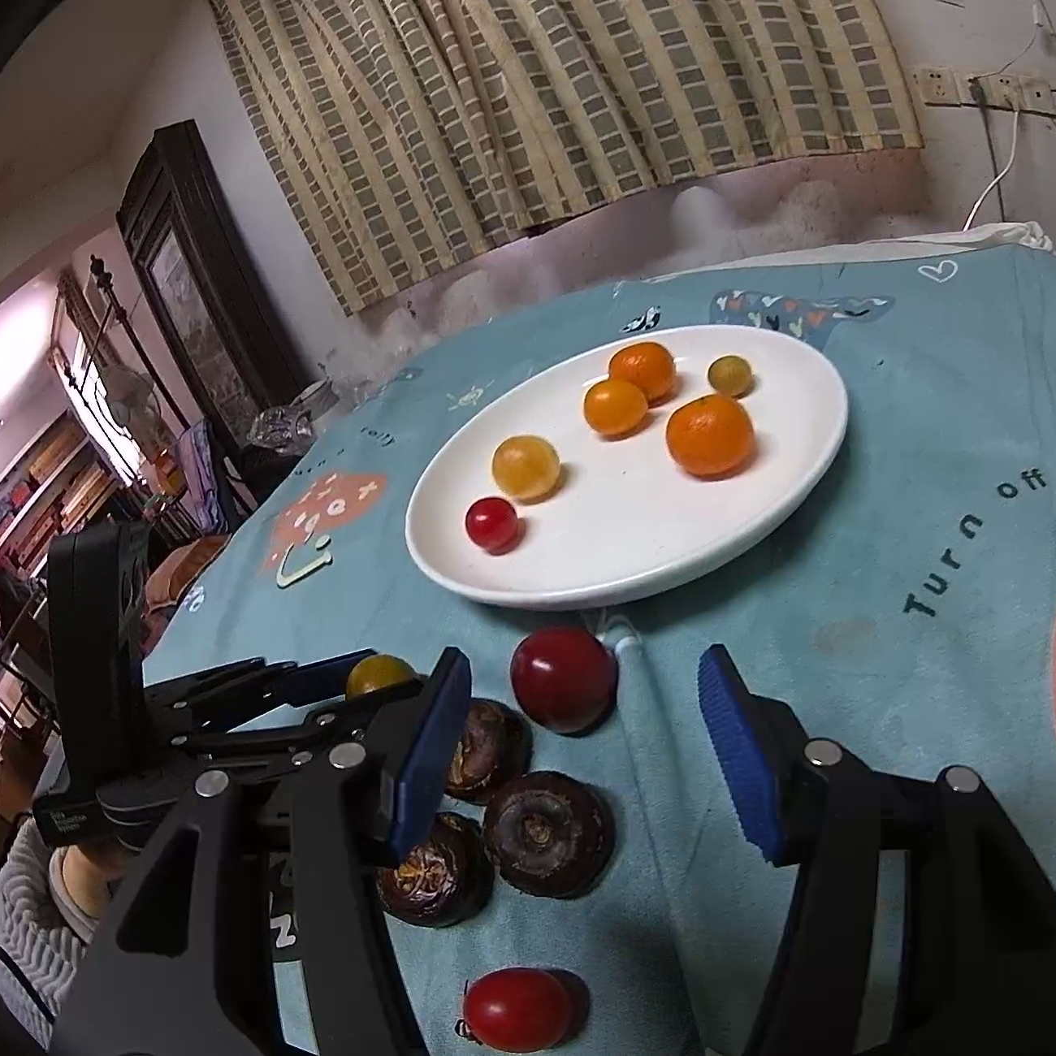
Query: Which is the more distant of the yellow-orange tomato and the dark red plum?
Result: the yellow-orange tomato
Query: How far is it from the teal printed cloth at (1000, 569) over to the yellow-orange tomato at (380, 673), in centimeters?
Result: 25.0 cm
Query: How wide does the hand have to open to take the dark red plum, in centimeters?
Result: 3.9 cm
